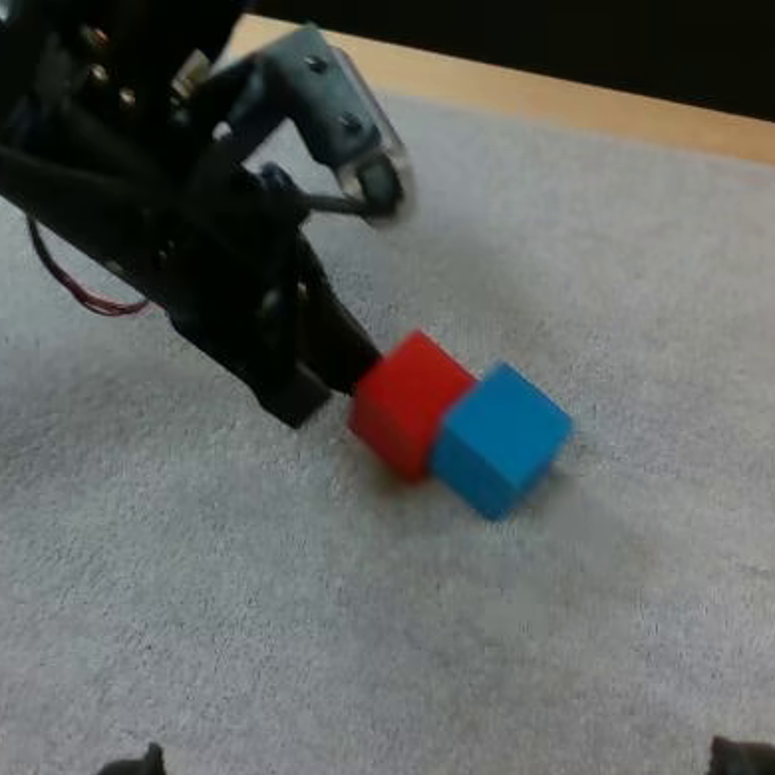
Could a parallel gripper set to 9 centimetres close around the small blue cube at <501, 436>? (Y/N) Y.
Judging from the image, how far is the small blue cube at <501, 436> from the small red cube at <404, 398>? Around 4.4 centimetres, point to point.
